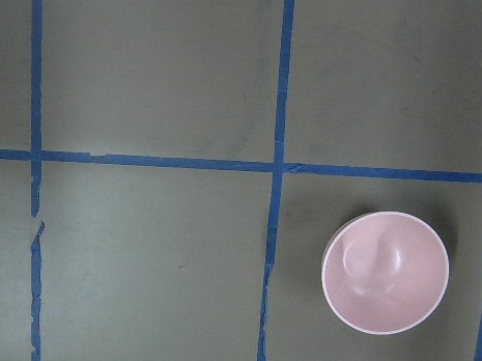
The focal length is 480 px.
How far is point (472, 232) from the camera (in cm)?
49.6
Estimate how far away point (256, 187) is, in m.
0.486
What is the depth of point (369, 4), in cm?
45.9
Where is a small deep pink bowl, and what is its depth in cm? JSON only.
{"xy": [386, 265], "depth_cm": 49.3}
